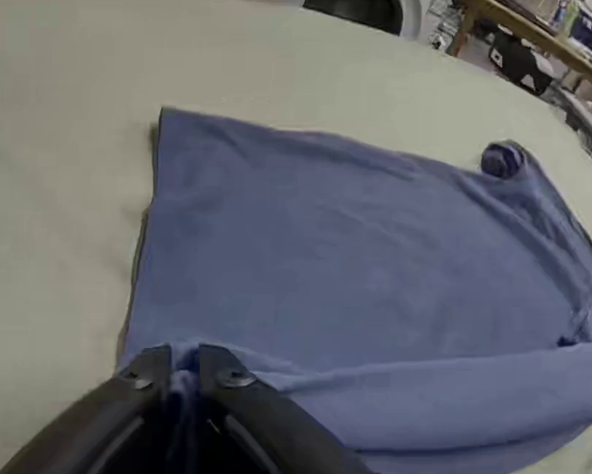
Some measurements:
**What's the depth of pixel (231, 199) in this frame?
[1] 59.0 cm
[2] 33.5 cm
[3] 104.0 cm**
2

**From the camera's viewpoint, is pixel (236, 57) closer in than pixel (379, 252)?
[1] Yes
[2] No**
2

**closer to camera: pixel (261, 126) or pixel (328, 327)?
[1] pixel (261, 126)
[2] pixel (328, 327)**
2

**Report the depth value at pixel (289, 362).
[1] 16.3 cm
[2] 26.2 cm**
2

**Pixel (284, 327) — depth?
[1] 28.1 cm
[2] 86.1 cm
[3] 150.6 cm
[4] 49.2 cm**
1

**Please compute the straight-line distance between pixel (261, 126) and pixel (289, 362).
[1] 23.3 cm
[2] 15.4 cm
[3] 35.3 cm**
1

